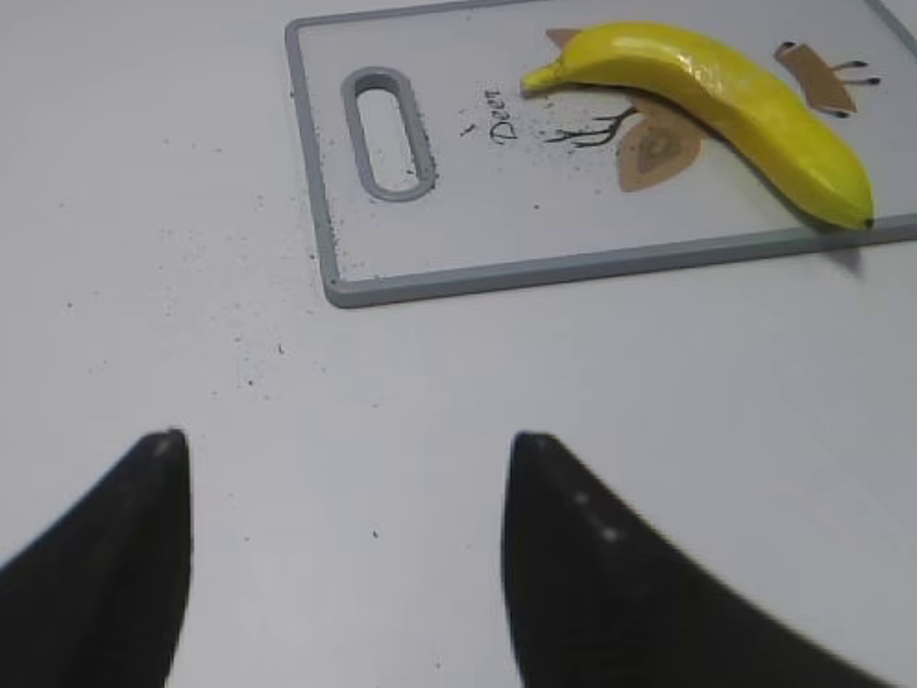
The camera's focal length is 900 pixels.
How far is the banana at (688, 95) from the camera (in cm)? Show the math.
Physical size ≈ 16.5 cm
Edge pixels: (567, 43), (866, 172)
Apparent size = sqrt((866 - 567)^2 + (172 - 43)^2) = 326 px
Distance = focal length * physical size / apparent size = 900 * 16.5 / 326 = 45.6 cm
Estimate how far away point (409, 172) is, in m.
0.484
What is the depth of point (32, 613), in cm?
7.7
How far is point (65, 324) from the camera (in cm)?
43.1
